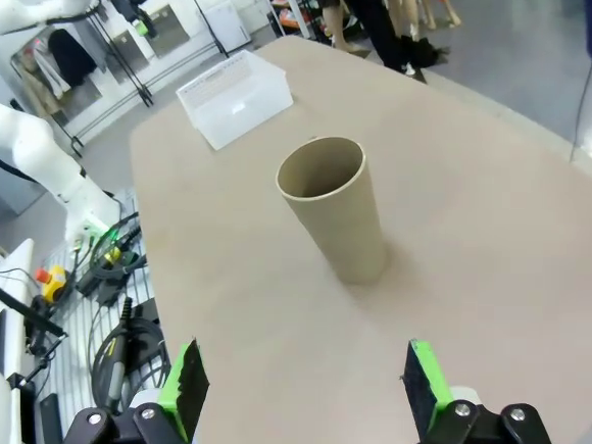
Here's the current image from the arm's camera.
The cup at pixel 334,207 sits 31.7 centimeters from the camera.
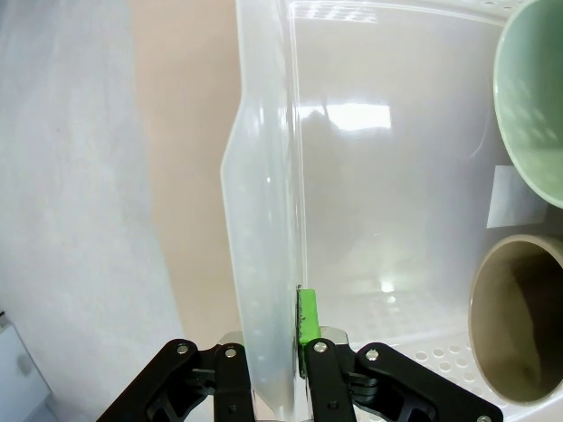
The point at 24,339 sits 151.7 centimeters from the camera.
